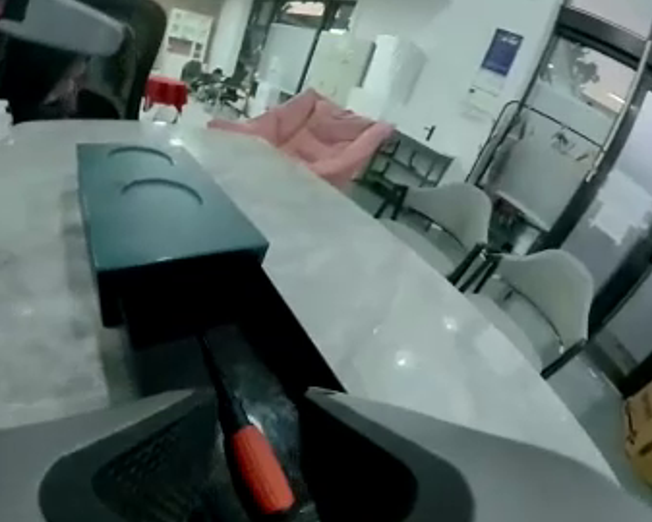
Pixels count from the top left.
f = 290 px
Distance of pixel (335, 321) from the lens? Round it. 0.3 m.
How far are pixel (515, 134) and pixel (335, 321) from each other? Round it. 3.2 m.
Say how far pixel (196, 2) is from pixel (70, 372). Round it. 6.8 m.
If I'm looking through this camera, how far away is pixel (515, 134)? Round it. 2.6 m.
